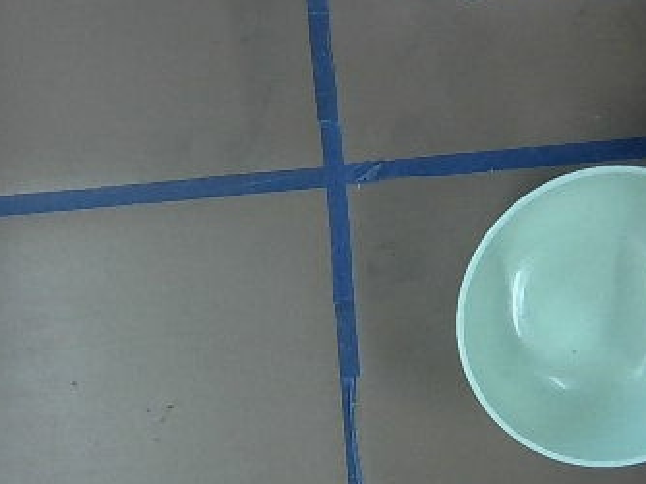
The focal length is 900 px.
Q1. Estimate the camera's range to the spot at pixel (312, 171). Use inches.
A1. 17

Q2. How much distance separates the camera from the spot at pixel (273, 115)? Use inches.
A2. 17

Q3. Please tell me the depth of the spot at pixel (498, 475) as seen from the camera. Use inches.
A3. 18

Q4. Camera-to-spot at pixel (548, 364) range? Use inches.
A4. 18

